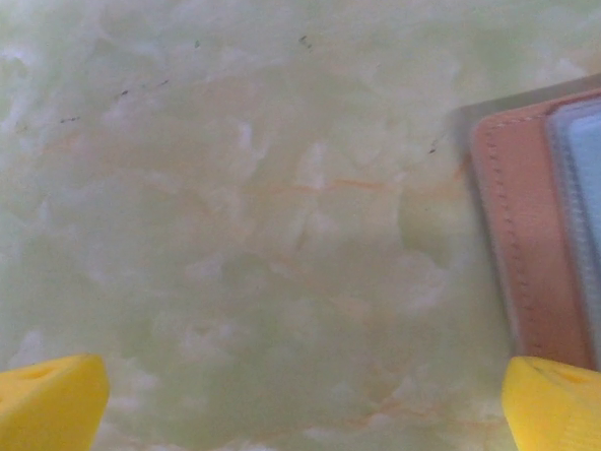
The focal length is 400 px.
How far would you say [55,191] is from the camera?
10.8 centimetres

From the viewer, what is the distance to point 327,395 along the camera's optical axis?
0.099 m

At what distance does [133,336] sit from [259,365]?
0.034 m

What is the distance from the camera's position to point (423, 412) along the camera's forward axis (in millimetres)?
97

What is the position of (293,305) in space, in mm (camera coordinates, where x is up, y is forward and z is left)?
(-20, 101, 2)

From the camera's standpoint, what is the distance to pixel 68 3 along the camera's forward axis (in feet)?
0.362

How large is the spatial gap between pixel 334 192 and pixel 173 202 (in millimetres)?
42

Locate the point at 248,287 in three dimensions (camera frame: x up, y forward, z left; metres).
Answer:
(-0.016, 0.102, 0.013)

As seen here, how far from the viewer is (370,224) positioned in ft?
0.328

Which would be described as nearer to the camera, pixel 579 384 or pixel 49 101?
pixel 579 384

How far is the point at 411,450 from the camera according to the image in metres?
0.097

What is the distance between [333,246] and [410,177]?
0.026 m

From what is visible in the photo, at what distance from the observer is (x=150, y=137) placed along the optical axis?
10.6 centimetres

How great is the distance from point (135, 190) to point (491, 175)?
9.1 cm

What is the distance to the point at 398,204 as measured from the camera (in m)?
0.099

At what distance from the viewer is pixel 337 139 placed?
102 millimetres

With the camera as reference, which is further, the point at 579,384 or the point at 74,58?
the point at 74,58

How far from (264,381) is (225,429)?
16 millimetres

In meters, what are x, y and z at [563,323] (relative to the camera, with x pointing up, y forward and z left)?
(-0.023, 0.094, -0.063)

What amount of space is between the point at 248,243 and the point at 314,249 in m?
0.017

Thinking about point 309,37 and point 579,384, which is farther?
point 309,37
